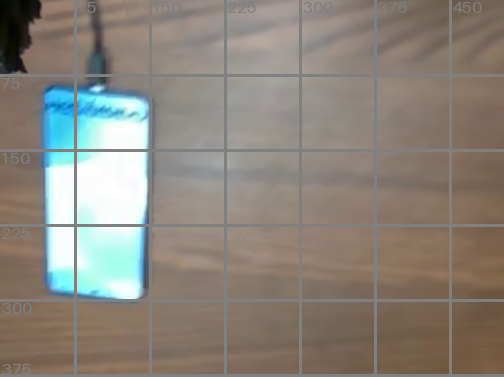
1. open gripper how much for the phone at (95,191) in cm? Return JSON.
{"value_cm": 7.9}
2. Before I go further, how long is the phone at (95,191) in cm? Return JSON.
{"value_cm": 16.3}
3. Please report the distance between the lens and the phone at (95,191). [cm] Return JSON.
{"value_cm": 45.1}
